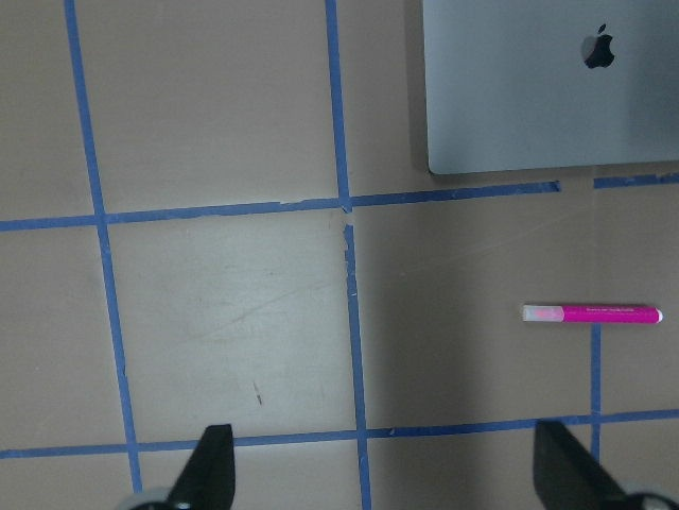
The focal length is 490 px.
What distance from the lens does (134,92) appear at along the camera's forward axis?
1.520 feet

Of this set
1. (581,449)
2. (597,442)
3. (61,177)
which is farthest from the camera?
(597,442)

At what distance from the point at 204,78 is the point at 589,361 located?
468 mm

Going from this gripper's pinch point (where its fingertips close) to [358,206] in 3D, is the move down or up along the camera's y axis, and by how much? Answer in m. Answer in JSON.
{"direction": "up", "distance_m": 0.106}

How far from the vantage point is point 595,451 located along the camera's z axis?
511 millimetres

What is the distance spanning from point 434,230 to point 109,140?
32.3 cm

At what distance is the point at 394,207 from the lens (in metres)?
0.476

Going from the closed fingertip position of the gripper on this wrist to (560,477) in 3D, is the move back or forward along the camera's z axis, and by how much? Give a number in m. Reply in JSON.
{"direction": "back", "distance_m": 0.033}

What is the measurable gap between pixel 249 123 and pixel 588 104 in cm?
31.4

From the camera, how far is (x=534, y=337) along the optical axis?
49.4 centimetres

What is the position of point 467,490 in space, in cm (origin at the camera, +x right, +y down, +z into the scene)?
(13.2, 24.6, 51.9)

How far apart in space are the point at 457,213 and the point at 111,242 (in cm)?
34.0

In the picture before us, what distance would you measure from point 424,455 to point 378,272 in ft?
0.657

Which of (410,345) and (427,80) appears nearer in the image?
(427,80)

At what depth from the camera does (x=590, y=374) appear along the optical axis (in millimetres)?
499

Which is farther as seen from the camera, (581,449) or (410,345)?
(410,345)

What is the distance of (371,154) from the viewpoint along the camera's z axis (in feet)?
1.537

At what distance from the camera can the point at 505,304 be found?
1.604 ft

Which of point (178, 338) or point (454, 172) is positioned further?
point (178, 338)

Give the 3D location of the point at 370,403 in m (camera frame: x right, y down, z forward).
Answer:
(0.029, 0.150, 0.506)

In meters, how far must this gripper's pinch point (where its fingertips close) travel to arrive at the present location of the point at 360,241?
0.330

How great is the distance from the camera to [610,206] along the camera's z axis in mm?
473

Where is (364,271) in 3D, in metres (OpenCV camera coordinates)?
(0.022, 0.014, 0.486)

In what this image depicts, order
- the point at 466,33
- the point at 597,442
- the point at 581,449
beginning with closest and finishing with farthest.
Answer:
the point at 581,449 < the point at 466,33 < the point at 597,442

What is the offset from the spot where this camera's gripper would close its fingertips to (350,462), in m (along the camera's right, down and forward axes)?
(-0.004, 0.158, 0.356)

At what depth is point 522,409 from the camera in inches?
19.90

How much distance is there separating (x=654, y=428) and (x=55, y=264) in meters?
0.632
